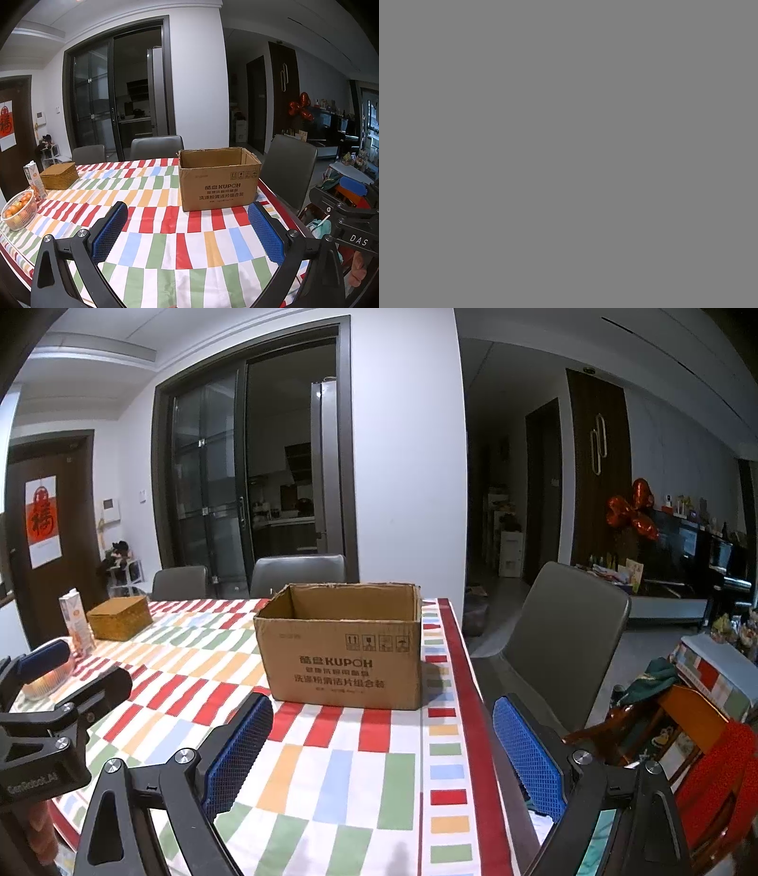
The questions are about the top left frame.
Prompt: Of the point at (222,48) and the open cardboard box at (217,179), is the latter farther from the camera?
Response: No.

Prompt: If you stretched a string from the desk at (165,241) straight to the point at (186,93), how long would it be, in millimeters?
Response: About 1413 millimeters.

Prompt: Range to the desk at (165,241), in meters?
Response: About 0.324 meters.

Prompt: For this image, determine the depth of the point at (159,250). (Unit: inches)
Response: About 11.7 inches.

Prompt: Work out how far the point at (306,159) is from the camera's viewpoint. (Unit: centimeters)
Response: About 59.8 centimeters.

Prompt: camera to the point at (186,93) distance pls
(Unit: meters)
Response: About 1.403 meters.

